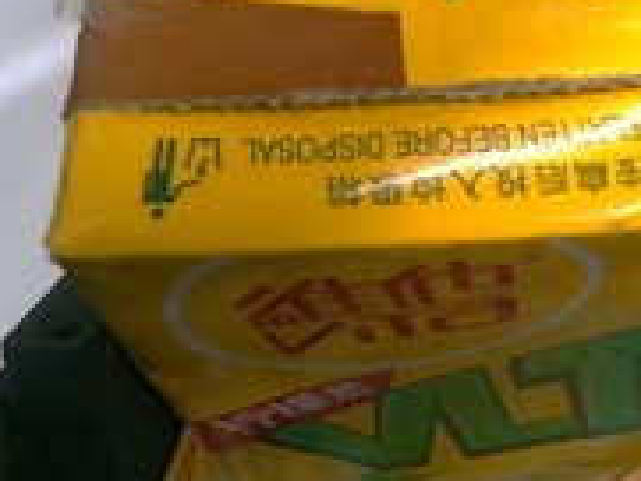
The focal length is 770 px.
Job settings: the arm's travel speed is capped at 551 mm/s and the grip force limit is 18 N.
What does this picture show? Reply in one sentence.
It shows a close-up of a yellow carton with upside-down green and red printing, next to a dark object on the left and a pale surface behind.
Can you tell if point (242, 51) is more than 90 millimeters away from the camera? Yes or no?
no
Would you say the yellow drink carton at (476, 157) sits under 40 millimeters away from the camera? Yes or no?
no
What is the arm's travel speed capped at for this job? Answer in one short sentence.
The arm's travel speed is capped at 551 mm/s.
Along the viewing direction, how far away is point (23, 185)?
~233 millimeters
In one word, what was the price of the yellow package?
Unknown
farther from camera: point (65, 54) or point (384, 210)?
point (65, 54)
